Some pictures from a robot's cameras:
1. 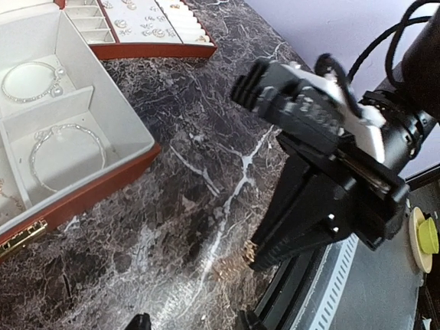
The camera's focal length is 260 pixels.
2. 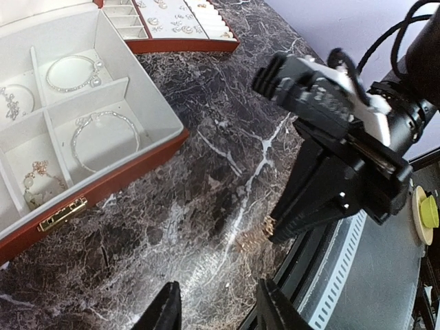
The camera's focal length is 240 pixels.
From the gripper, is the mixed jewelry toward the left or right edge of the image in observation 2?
left
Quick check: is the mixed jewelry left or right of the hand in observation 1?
left
